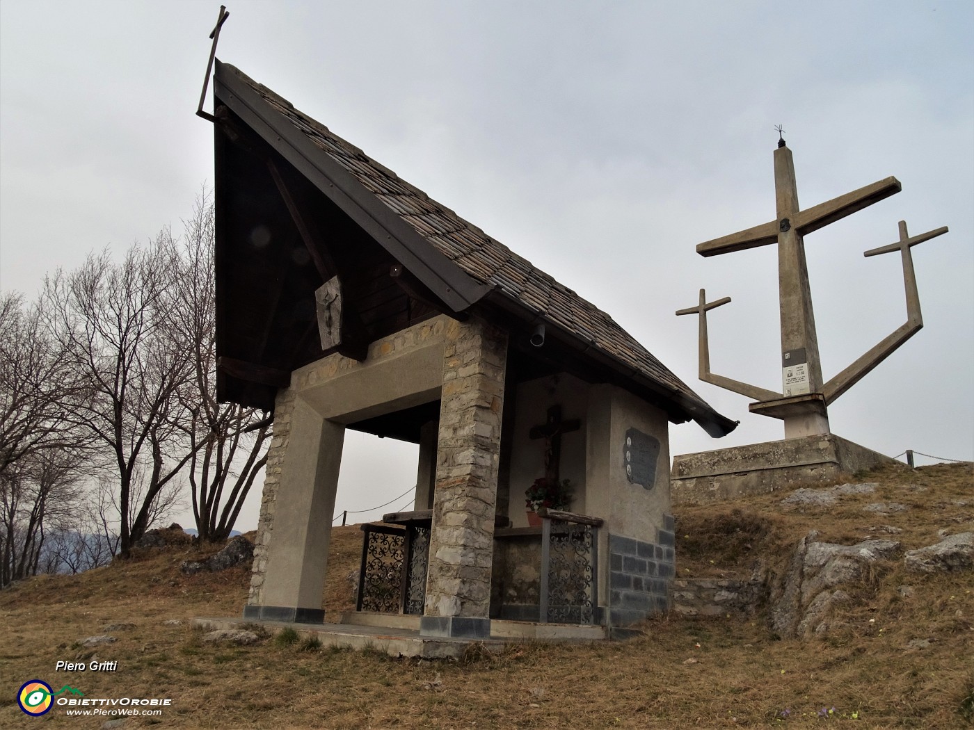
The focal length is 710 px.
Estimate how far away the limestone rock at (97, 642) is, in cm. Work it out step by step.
Edge pixels: (81, 643), (116, 637)
Physical size ~ 31.0 cm
Size in pixels = sqrt((116 - 81)**2 + (643 - 637)**2) = 36 px
Distance = focal length * physical size / size in pixels = 710 * 31.0 / 36 = 611.4 cm
